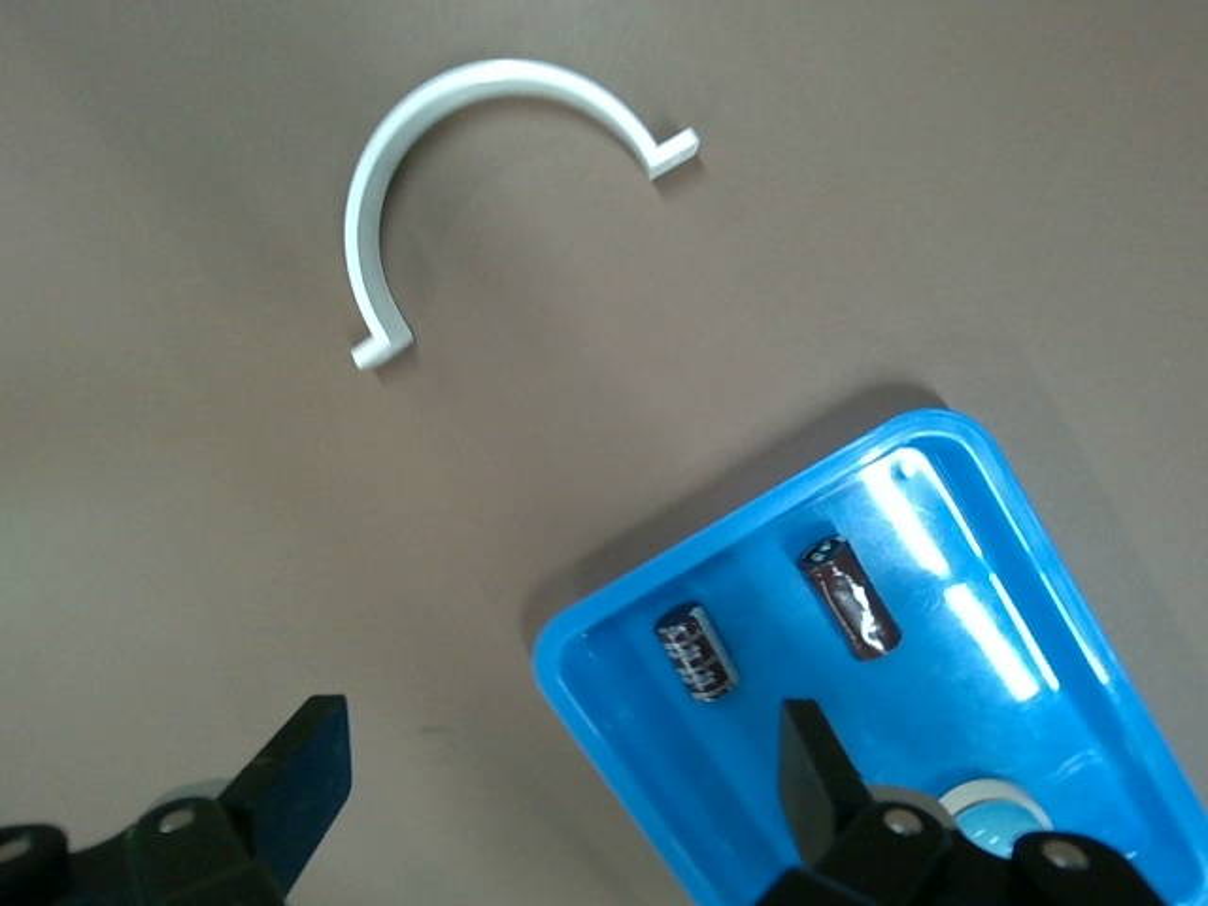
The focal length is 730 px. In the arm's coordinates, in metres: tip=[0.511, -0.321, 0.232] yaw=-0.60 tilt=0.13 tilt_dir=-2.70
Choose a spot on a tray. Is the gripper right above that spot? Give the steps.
Tray: pixel (1005, 684)
Going straight down, the gripper lands at: (620, 486)
Error right in the picture ≈ 0.213 m
Error up in the picture ≈ -0.115 m
Picture right, in the arm's axes = (cos(yaw), sin(yaw)) = (cos(-0.60), sin(-0.60)) = (0.825, -0.565)
Picture up, in the arm's axes = (-sin(yaw), cos(yaw)) = (0.565, 0.825)
Move = error right * picture right + error up * picture up = 0.213 * (0.825, -0.565) + (-0.115) * (0.565, 0.825) = (0.111, -0.215) m
Target = tip + move = (0.511, -0.321) + (0.111, -0.215) = (0.622, -0.536) m
Length of the move = sqrt(0.111^2 + (-0.215)^2) = 0.242 m
Lined up (within 0.02 m)? 0.242 >= 0.02, so no
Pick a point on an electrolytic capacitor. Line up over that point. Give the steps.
Electrolytic capacitor: pixel (833, 567)
Going straight down, the gripper lands at: (620, 486)
Error right in the picture ≈ 0.109 m
Error up in the picture ≈ -0.036 m
Picture right, in the arm's axes = (cos(yaw), sin(yaw)) = (cos(-0.60), sin(-0.60)) = (0.825, -0.565)
Picture up, in the arm's axes = (-sin(yaw), cos(yaw)) = (0.565, 0.825)
Move = error right * picture right + error up * picture up = 0.109 * (0.825, -0.565) + (-0.036) * (0.565, 0.825) = (0.070, -0.091) m
Target = tip + move = (0.511, -0.321) + (0.070, -0.091) = (0.581, -0.412) m
Length of the move = sqrt(0.070^2 + (-0.091)^2) = 0.115 m
Lined up already (within 0.02 m)? 0.115 >= 0.02, so no
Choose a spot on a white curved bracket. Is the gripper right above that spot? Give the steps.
White curved bracket: pixel (472, 83)
Going straight down, the gripper lands at: (620, 486)
Error right in the picture ≈ -0.064 m
Error up in the picture ≈ 0.200 m
Picture right, in the arm's axes = (cos(yaw), sin(yaw)) = (cos(-0.60), sin(-0.60)) = (0.825, -0.565)
Picture up, in the arm's axes = (-sin(yaw), cos(yaw)) = (0.565, 0.825)
Move = error right * picture right + error up * picture up = -0.064 * (0.825, -0.565) + 0.200 * (0.565, 0.825) = (0.060, 0.201) m
Target = tip + move = (0.511, -0.321) + (0.060, 0.201) = (0.571, -0.120) m
Length of the move = sqrt(0.060^2 + 0.201^2) = 0.210 m
Lined up (within 0.02 m)? 0.210 >= 0.02, so no
